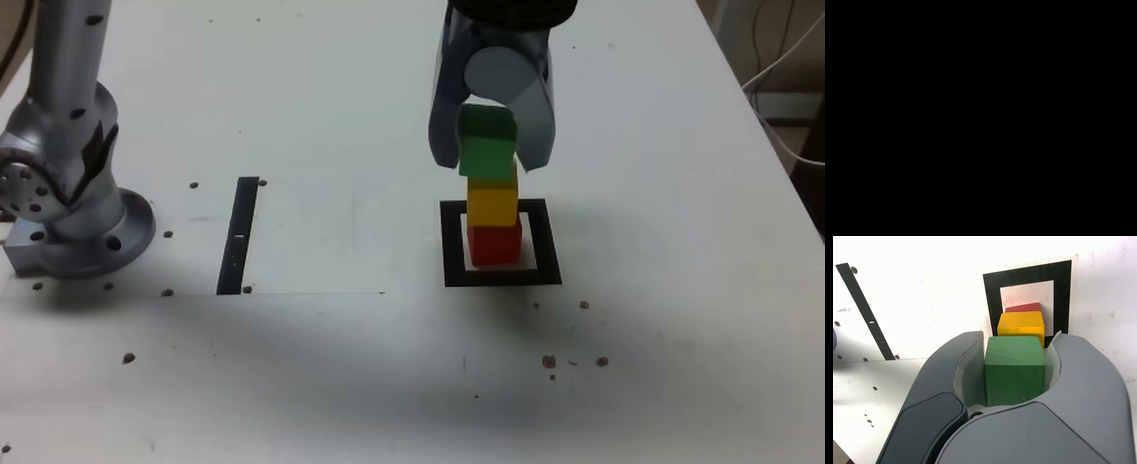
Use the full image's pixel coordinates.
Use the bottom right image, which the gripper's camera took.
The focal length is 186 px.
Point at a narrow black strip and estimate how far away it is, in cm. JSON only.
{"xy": [863, 310], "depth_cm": 27.0}
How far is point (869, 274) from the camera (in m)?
0.240
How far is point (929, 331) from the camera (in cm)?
27.0
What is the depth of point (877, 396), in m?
0.366
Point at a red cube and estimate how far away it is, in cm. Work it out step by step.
Location: (1023, 308)
Opposite edges: (1006, 308), (1041, 307)
Apparent size = √((1041 − 1006)² + (308 − 307)²) = 35 px
True size ≈ 4.2 cm
Distance = focal length × true size ÷ apparent size = 186 × 4.2 ÷ 35 = 22.3 cm
